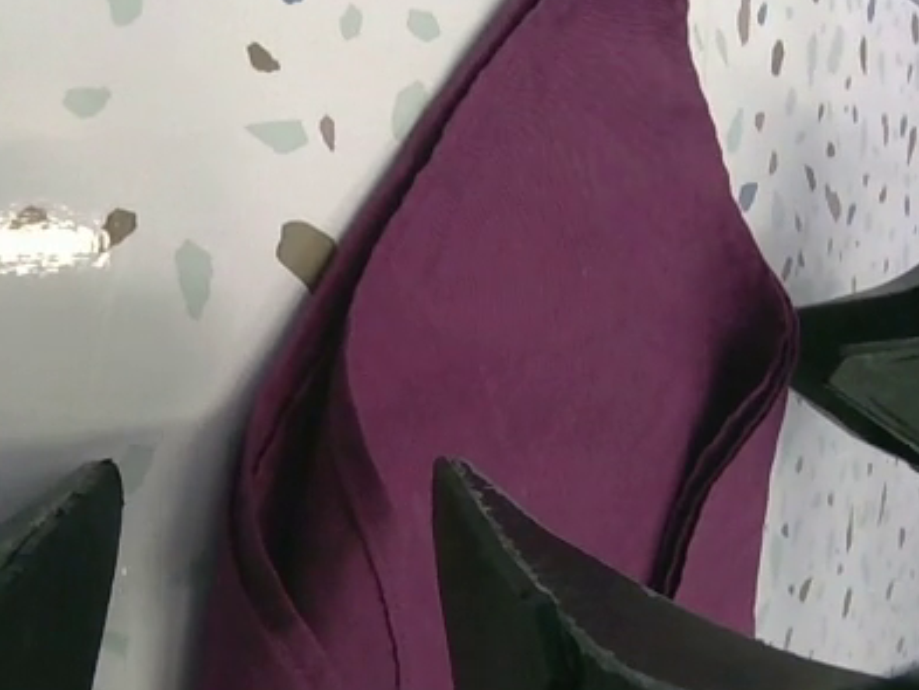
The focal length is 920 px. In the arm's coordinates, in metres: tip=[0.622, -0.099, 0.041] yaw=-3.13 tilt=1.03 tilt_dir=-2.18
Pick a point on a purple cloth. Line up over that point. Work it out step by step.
Purple cloth: at (553, 307)
Where the gripper would land: (190, 449)
Gap right in the picture ~ 0.119 m
Gap up in the picture ~ 0.022 m
Picture right, in the arm's axes = (cos(yaw), sin(yaw)) = (cos(-3.13), sin(-3.13)) = (-1.000, -0.012)
Picture up, in the arm's axes = (-sin(yaw), cos(yaw)) = (0.012, -1.000)
Move = gap right * picture right + gap up * picture up = 0.119 * (-1.000, -0.012) + 0.022 * (0.012, -1.000) = (-0.119, -0.023) m
Goal = tip + move = (0.622, -0.099) + (-0.119, -0.023) = (0.503, -0.122) m
Length of the move = sqrt((-0.119)**2 + (-0.023)**2) = 0.121 m
Lined up before the move (within 0.02 m)? 0.121 >= 0.02, so no
